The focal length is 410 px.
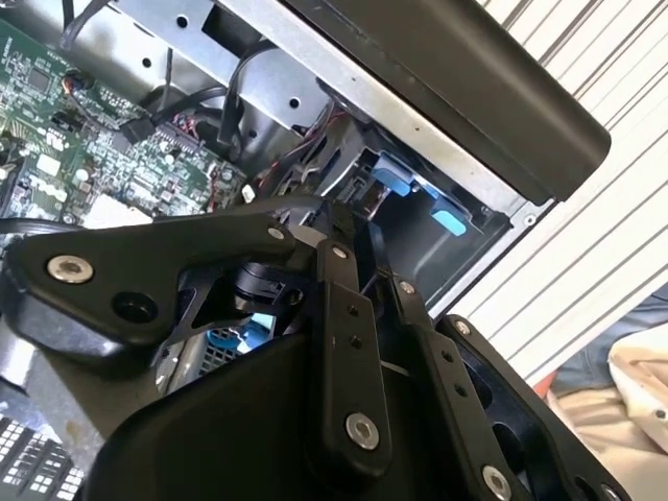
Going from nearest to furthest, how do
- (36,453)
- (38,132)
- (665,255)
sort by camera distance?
(38,132), (36,453), (665,255)

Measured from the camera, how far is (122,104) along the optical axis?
0.909 ft

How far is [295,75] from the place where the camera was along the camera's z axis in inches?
7.91

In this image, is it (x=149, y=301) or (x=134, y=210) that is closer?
(x=149, y=301)

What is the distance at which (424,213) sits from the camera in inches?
9.68

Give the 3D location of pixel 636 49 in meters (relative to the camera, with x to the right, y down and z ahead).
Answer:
(0.217, -0.143, 0.293)

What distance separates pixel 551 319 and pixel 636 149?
174 millimetres

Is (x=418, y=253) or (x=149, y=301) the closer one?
(x=149, y=301)

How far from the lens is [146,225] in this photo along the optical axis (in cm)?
8.7

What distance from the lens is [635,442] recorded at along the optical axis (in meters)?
0.592

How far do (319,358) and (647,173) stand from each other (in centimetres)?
38.0

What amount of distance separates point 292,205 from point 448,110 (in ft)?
0.214

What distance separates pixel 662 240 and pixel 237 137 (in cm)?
38.3

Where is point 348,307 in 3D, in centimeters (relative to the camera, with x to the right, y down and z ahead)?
(0.3, 1.3, 9.3)

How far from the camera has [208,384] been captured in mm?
68

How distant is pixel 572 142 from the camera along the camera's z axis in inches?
5.95

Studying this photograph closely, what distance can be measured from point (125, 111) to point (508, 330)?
1.278 feet

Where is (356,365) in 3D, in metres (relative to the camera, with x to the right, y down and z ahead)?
(0.004, 0.022, 0.077)

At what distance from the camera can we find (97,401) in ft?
0.205

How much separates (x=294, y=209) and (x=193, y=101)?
0.531 feet

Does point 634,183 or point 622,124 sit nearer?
point 622,124

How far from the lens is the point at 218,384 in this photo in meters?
0.068

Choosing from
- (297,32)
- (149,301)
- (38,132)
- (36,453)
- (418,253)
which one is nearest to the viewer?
(149,301)
